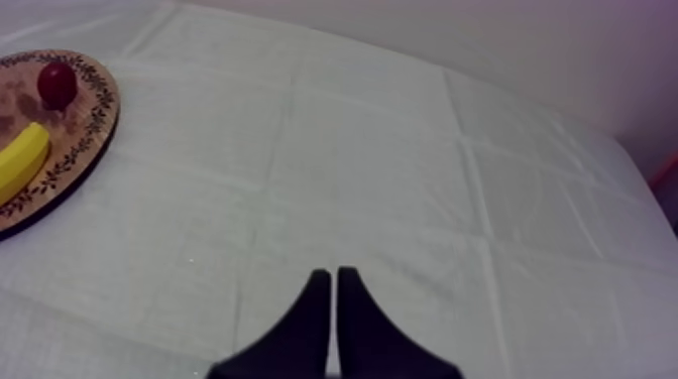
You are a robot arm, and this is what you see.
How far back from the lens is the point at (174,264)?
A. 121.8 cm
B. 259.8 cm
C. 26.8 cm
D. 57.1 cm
C
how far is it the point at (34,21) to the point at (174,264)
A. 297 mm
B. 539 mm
B
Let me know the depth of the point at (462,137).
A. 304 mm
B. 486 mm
B
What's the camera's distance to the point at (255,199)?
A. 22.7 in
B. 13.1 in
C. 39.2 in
B
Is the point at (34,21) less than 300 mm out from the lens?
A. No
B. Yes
A
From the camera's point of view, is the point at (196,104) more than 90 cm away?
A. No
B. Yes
A
